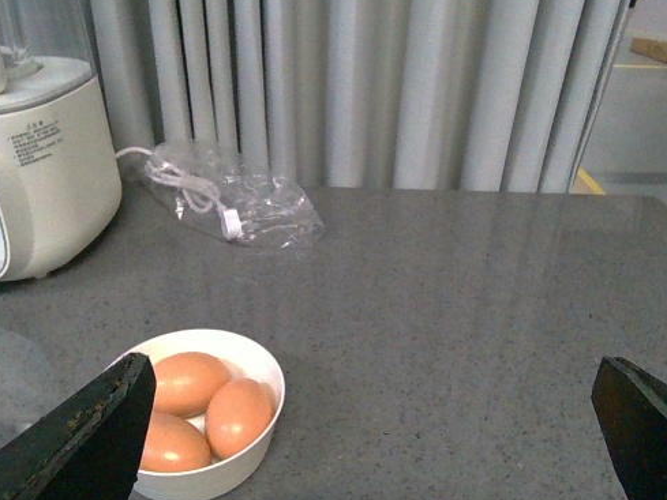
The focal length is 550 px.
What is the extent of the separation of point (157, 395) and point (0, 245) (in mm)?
213

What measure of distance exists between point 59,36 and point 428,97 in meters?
0.42

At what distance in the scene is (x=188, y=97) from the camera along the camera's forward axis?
2.156 ft

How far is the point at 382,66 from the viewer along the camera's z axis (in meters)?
0.66

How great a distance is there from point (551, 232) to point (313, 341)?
33.7 cm

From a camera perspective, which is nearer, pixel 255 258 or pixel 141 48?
pixel 255 258

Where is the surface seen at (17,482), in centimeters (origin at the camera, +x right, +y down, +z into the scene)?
(-3.9, 2.9, 6.6)

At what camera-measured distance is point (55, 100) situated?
0.46 metres

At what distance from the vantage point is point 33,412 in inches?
14.62

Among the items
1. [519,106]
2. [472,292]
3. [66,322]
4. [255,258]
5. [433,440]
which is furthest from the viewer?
[519,106]

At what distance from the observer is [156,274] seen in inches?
20.57

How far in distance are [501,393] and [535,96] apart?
40.9 centimetres

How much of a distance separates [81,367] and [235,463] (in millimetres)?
180

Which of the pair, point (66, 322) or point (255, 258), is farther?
point (255, 258)

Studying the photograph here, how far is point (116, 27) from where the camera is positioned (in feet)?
1.97

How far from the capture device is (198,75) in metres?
0.63

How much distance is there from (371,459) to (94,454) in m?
0.29

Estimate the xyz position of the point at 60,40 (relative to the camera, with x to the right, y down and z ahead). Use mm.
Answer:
(-288, -222, 561)

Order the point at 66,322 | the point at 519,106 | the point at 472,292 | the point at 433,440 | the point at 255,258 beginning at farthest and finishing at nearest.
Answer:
1. the point at 519,106
2. the point at 255,258
3. the point at 472,292
4. the point at 66,322
5. the point at 433,440

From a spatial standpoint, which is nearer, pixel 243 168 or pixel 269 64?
pixel 269 64

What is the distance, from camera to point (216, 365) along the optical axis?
0.37m

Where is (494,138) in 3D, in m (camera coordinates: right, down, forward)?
(0.204, -0.142, 0.692)

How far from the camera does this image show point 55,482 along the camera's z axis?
0.07m
